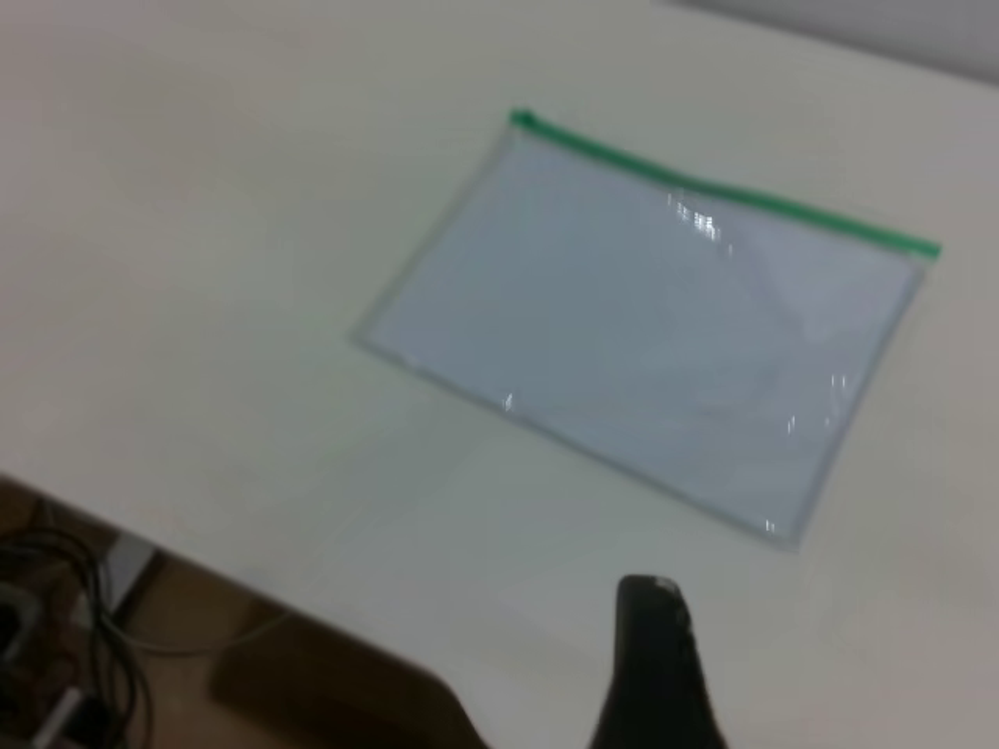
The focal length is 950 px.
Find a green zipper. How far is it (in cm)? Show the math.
Position in the image: (522, 117)
Opposite edges: (510, 119), (936, 257)
Size in pixels = √((936 − 510)² + (257 − 119)²) = 448 px
True size ≈ 31.9 cm
Depth = focal length × true size / size in pixels = 950 × 31.9 / 448 = 67.6 cm
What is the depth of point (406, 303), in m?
0.657
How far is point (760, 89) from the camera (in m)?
0.729
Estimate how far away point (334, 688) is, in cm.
132.1
